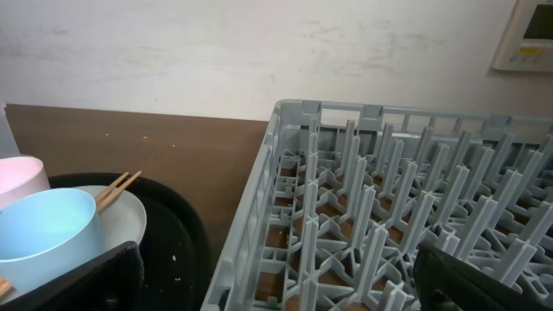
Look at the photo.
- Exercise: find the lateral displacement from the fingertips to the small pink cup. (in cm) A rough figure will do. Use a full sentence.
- To be in line with the small pink cup, the fingertips should slide 27 centimeters to the left.
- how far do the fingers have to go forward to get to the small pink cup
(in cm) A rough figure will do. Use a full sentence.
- The forward offset of the small pink cup from the gripper's fingertips along the gripper's axis is 19 centimeters.
